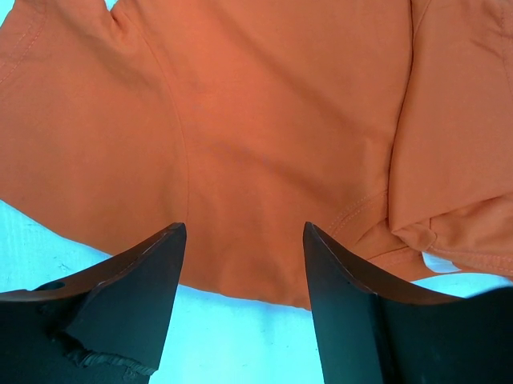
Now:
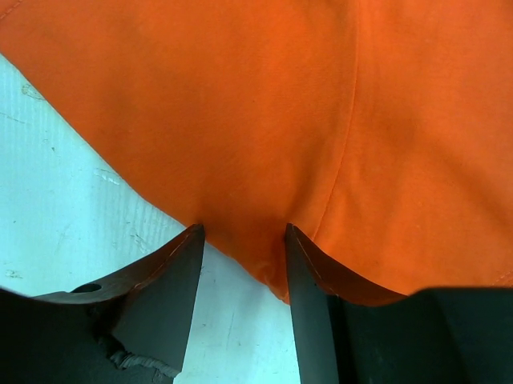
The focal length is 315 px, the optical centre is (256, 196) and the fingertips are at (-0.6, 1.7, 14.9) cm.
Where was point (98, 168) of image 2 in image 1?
[26, 224]
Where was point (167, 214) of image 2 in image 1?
[81, 242]
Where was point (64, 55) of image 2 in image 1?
out of view
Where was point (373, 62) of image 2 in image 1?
[189, 113]
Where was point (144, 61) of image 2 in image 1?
[45, 146]
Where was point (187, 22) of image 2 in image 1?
[68, 118]
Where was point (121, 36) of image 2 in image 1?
[25, 135]
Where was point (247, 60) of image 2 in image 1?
[111, 131]
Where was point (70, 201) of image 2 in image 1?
[10, 252]
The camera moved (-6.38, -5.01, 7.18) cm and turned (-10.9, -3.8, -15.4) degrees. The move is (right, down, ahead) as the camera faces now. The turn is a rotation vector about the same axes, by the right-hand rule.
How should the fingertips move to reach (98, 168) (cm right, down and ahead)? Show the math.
Same point in image 1: (26, 224)
Lens distortion: small
Corrected for the turn = (26, 224) rotated by (10.9, 3.8, 15.4) degrees = (61, 107)
Shift in y = 107 - 168 = -61 px
Pixels from centre = 107 - 196 = -89 px
Depth = (focal length * move down - pixels from centre * move ahead) / shift = (315 * (-5.01) - (-89) * 7.18) / (-61) = (-1578.15 - (-639.02)) / (-61) = -939.13 / (-61) = 15.4 cm
Right of the camera = (x - centre x) * depth / focal length = (98 - 256) * 15.4 / 315 = -7.7 cm
Down from the camera = (y - centre y) * depth / focal length = (168 - 196) * 15.4 / 315 = -1.4 cm
Offset = (right, down, depth) - fingertips = (-7.7, -1.4, 15.4) - (-0.6, 1.7, 14.9) = (-7.1, -3.1, 0.5) cm
Between the fingers? no
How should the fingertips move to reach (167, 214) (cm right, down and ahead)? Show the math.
Same point in image 1: (81, 242)
Lens distortion: small
Corrected for the turn = (81, 242) rotated by (10.9, 3.8, 15.4) degrees = (109, 138)
Shift in y = 138 - 214 = -76 px
Pixels from centre = 138 - 196 = -58 px
Depth = (focal length * move down - pixels from centre * move ahead) / shift = (315 * (-5.01) - (-58) * 7.18) / (-76) = (-1578.15 - (-416.44)) / (-76) = -1161.71 / (-76) = 15.3 cm
Right of the camera = (x - centre x) * depth / focal length = (167 - 256) * 15.3 / 315 = -4.3 cm
Down from the camera = (y - centre y) * depth / focal length = (214 - 196) * 15.3 / 315 = 0.9 cm
Offset = (right, down, depth) - fingertips = (-4.3, 0.9, 15.3) - (-0.6, 1.7, 14.9) = (-3.7, -0.8, 0.4) cm
Between the fingers? maybe
